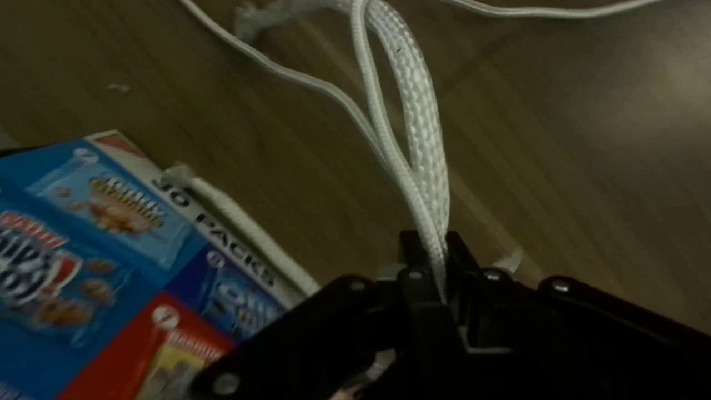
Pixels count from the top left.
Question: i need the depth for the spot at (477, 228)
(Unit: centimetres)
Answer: Its depth is about 34.8 cm.

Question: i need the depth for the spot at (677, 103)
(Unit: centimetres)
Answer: Its depth is about 30.1 cm.

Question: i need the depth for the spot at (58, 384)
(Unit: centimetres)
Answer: Its depth is about 17.5 cm.

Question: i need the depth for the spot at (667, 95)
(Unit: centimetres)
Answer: Its depth is about 30.0 cm.

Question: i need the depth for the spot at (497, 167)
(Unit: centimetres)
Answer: Its depth is about 33.0 cm.

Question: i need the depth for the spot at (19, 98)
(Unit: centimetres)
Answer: Its depth is about 34.2 cm.

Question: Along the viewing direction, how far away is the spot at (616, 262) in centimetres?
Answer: It's about 34.1 cm away.

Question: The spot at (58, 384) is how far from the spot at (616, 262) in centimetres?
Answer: That's roughly 38.4 cm.

